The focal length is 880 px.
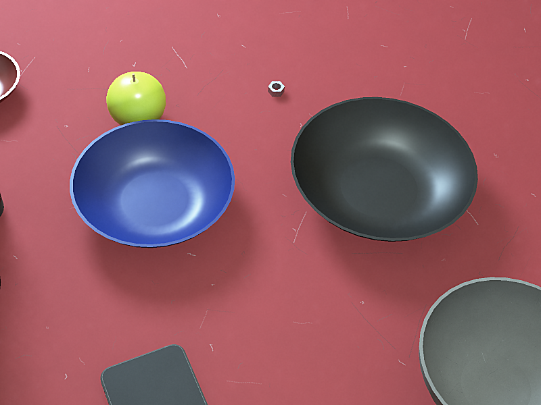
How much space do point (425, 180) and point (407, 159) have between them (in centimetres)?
3.2

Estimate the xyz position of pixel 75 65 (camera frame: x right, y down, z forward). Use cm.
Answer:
(-22.2, -15.6, 99.8)

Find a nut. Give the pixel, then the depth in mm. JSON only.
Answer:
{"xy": [276, 86], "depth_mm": 986}

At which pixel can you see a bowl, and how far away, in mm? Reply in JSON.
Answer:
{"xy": [384, 169], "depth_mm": 919}

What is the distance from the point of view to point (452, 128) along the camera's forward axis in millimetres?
910

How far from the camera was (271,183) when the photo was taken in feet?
2.970

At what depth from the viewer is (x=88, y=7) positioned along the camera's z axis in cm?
105.9

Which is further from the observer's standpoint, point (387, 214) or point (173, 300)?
point (387, 214)

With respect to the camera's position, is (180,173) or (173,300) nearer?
(173,300)

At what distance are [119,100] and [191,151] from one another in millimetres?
90

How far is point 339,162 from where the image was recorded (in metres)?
0.921

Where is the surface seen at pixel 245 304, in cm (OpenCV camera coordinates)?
(-2.3, 9.5, 81.6)

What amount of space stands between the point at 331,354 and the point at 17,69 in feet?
1.524

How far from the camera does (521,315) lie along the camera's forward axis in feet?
2.591

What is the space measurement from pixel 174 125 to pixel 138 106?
4.1 cm

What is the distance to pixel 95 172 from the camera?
882 millimetres

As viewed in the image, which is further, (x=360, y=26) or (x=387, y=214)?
(x=360, y=26)

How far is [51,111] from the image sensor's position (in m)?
0.952

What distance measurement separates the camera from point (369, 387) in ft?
2.525
